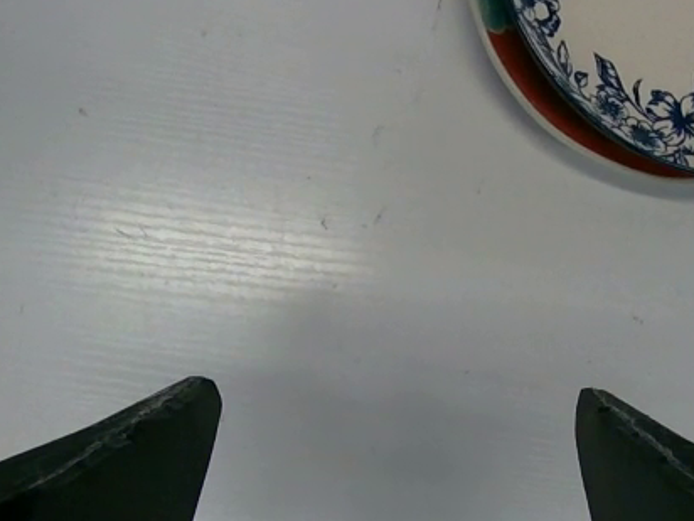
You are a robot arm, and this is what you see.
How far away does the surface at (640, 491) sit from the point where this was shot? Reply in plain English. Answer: Looking through the camera, the surface at (640, 491) is about 97 mm away.
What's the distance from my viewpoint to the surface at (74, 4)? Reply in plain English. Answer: The range from the camera to the surface at (74, 4) is 316 mm.
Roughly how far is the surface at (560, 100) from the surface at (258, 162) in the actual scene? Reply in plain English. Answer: The real-world distance between the surface at (560, 100) and the surface at (258, 162) is approximately 140 mm.
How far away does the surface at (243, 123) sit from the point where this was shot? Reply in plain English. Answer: Along the camera's viewing axis, the surface at (243, 123) is 318 mm out.
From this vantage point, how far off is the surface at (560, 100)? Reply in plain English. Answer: Measured from the camera, the surface at (560, 100) is 297 mm away.
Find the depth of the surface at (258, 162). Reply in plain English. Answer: The surface at (258, 162) is at a depth of 317 mm.
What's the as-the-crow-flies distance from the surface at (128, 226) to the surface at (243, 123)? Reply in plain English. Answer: The actual distance between the surface at (128, 226) and the surface at (243, 123) is close to 70 mm.
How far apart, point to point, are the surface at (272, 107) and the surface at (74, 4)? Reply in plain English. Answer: The surface at (74, 4) lies at a distance from the surface at (272, 107) of about 95 mm.
